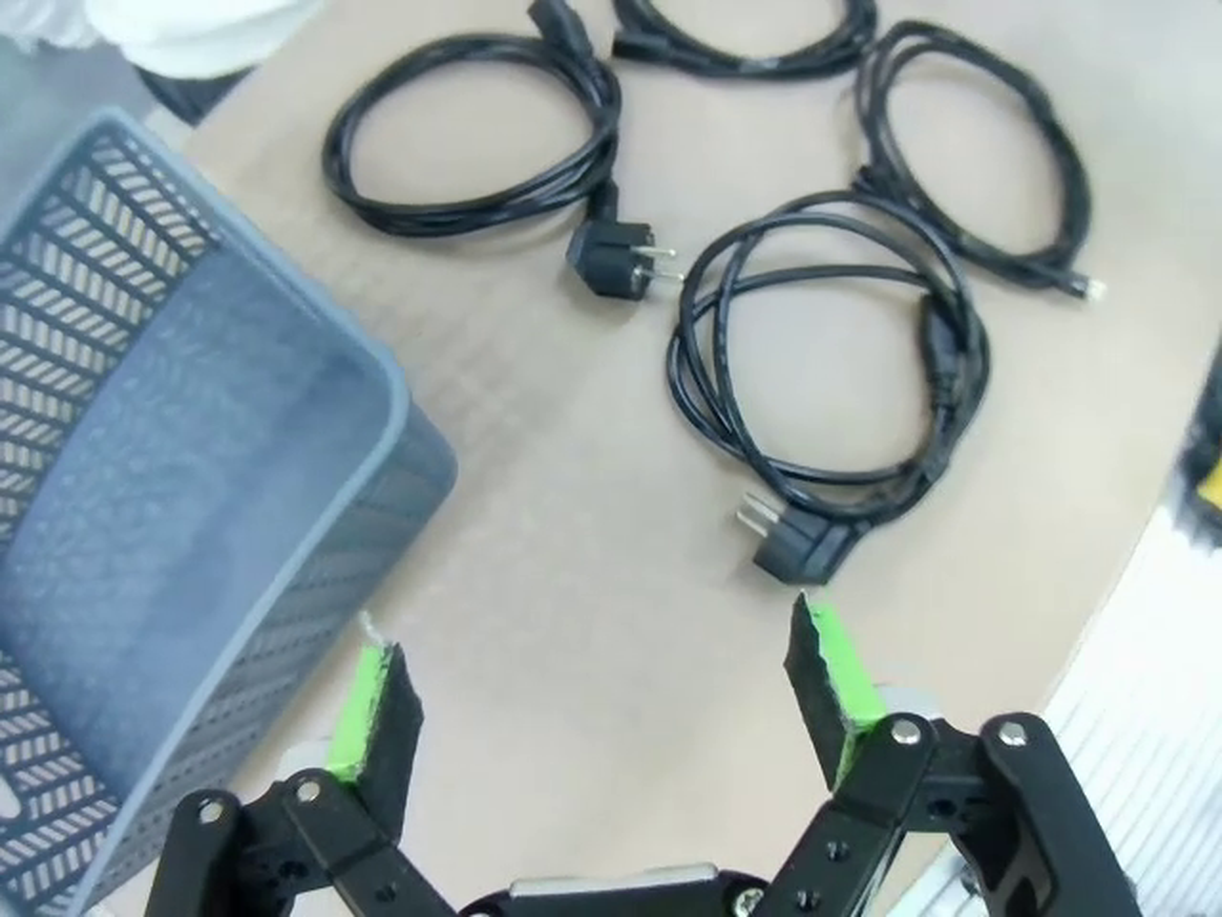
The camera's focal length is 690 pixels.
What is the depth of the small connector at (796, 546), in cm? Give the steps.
True size ≈ 3.2 cm
Edge pixels: (788, 584), (805, 511)
Size in the image = √((805 − 788)² + (584 − 511)²) = 75 px
Distance from the camera = focal length × true size ÷ size in the image = 690 × 3.2 ÷ 75 = 29.4 cm
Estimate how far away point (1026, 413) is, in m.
0.325
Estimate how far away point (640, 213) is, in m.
0.337
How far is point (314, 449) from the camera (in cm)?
31.6
